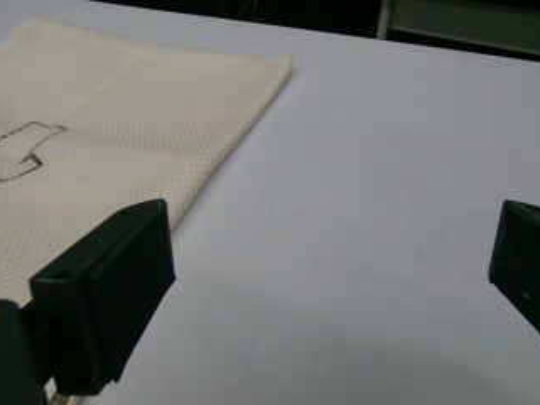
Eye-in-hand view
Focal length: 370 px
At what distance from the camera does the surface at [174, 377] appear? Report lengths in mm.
155
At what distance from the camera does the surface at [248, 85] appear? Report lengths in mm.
312
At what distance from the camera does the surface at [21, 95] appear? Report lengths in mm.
310
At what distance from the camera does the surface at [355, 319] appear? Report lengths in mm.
168
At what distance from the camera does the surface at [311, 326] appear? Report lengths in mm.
167
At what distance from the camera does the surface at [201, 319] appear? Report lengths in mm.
172
